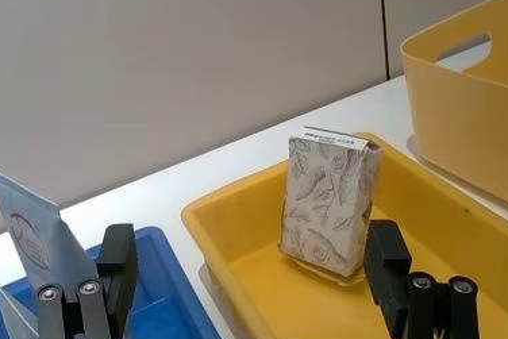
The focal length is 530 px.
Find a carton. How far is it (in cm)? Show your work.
Pixel: (331, 207)
Opposite edges: (316, 271), (337, 133)
Size in pixels = √((337 - 316)² + (271 - 133)²) = 140 px
True size ≈ 11.0 cm
Depth = focal length · true size / size in pixels = 530 · 11.0 / 140 = 41.6 cm
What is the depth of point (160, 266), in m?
0.421
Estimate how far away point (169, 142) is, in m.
0.600
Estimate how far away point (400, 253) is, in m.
0.165
